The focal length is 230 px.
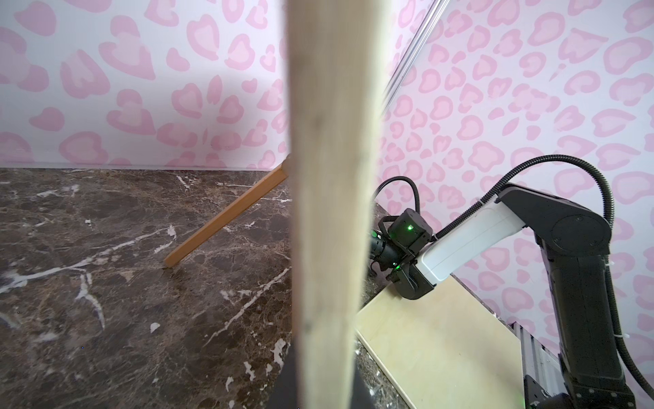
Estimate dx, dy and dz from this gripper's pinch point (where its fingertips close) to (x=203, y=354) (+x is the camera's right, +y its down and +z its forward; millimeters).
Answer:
(-131, 109, 163)

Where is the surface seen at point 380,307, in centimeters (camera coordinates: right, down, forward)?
(11.8, 18.9, 44.2)

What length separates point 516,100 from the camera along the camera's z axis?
659 millimetres

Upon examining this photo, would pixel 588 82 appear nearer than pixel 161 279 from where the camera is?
No

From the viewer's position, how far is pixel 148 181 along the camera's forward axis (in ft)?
1.346

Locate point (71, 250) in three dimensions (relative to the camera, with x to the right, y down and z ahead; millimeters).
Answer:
(-298, 52, 274)

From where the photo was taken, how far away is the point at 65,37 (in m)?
0.304

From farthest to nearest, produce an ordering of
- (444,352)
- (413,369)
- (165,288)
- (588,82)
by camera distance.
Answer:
(588,82), (444,352), (413,369), (165,288)

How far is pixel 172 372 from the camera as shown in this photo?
0.770 ft

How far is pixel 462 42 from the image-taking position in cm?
72.7

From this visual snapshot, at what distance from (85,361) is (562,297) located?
58.0 centimetres

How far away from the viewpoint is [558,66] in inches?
23.74

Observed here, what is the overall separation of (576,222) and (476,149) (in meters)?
0.491

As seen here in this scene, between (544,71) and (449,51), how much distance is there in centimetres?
26.2

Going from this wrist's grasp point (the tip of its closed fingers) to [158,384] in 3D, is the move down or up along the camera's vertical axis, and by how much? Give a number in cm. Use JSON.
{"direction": "down", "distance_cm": 11.5}

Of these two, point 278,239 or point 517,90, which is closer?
point 278,239

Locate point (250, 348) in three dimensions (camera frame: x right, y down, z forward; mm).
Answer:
(-86, 169, 285)

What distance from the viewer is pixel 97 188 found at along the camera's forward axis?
0.351 meters

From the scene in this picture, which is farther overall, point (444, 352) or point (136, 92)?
point (444, 352)

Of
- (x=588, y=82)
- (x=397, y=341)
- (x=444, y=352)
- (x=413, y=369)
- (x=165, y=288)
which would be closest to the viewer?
(x=165, y=288)

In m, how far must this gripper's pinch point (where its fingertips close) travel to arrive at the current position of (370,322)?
0.354

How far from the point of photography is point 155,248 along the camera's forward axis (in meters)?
0.325

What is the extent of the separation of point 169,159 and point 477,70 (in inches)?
35.13

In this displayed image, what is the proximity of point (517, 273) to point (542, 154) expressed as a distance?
32.4 cm

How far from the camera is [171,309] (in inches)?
10.89

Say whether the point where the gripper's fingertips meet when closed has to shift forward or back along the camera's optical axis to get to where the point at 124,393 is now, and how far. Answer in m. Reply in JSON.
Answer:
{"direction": "forward", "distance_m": 0.113}

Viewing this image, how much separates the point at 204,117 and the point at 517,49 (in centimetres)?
85.7
